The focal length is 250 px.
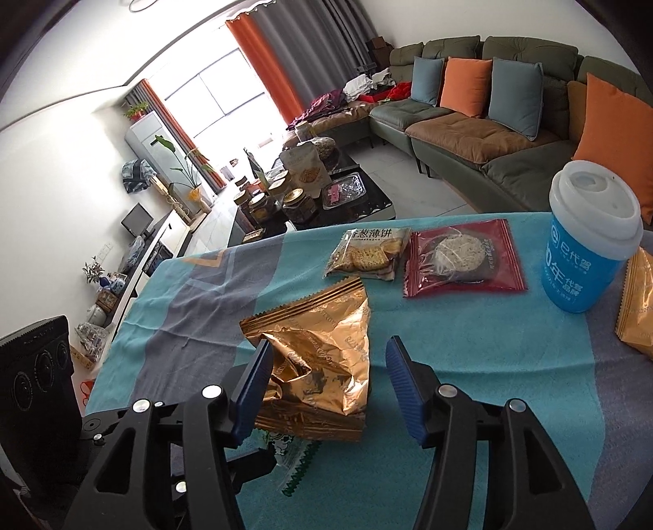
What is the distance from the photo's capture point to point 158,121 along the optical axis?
2.115 m

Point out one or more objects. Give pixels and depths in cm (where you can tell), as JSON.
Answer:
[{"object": "blue paper cup", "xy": [584, 240]}, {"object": "crumpled gold wrapper", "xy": [322, 358], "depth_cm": 11.0}, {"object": "red snack packet", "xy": [460, 261], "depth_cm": 14.1}, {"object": "biscuit packet", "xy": [367, 252], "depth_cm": 17.1}, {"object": "low coffee table", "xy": [373, 203], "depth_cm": 71.9}]

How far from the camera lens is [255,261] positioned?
0.795 ft

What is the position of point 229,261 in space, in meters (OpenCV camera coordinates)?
(-0.115, -0.023, 0.269)

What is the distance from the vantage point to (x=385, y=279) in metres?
0.160

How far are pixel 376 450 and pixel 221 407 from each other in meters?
0.077

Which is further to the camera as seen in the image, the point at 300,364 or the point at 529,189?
the point at 529,189

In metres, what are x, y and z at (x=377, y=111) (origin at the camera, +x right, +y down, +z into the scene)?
(0.346, -1.247, 1.504)

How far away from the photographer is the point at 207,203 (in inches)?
113.34

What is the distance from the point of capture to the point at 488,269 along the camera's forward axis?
12.8cm

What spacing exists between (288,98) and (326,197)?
105.18 inches

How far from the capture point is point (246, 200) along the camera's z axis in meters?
0.979

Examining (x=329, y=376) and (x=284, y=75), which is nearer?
(x=329, y=376)

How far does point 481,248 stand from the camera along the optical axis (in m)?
0.140

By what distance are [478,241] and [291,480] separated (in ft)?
0.597

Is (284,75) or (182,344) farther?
(284,75)

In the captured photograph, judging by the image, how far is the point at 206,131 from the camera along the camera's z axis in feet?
10.206

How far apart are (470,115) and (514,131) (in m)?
0.330
